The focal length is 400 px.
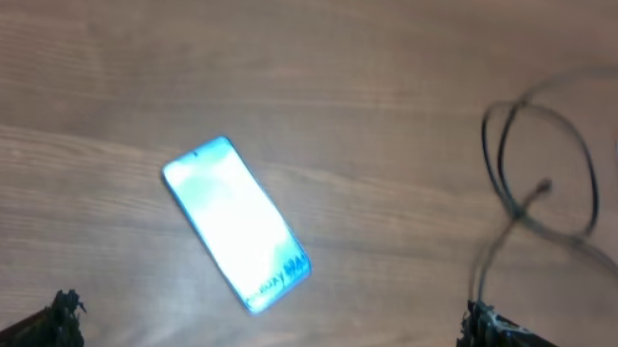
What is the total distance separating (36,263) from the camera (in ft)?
1.02

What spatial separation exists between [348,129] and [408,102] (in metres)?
0.10

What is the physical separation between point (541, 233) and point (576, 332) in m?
0.12

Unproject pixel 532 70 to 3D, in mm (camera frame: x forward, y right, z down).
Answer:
(617, 325, -151)

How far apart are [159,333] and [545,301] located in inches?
17.33

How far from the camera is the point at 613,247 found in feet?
1.86

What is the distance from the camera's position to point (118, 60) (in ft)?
1.27

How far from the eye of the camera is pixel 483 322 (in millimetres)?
92

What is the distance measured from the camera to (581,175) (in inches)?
23.08

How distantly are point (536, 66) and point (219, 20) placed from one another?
0.47m

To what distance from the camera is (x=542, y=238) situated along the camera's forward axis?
52.4 centimetres

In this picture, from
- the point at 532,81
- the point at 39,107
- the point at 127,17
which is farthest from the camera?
the point at 532,81

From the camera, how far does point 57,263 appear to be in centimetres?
31.5

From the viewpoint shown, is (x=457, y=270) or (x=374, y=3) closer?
(x=457, y=270)

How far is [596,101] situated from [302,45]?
0.48m

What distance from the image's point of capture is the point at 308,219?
1.351ft

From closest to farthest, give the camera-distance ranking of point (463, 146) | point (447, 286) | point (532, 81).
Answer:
1. point (447, 286)
2. point (463, 146)
3. point (532, 81)

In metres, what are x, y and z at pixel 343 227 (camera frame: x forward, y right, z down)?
(0.424, 0.035, 0.056)

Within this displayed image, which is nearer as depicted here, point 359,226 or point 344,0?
point 359,226

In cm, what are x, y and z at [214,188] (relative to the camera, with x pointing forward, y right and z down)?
(37.7, -9.0, 1.5)

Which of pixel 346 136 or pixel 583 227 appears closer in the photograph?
pixel 346 136

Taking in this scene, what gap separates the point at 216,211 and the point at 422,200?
0.781 ft

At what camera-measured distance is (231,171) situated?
15.25 inches
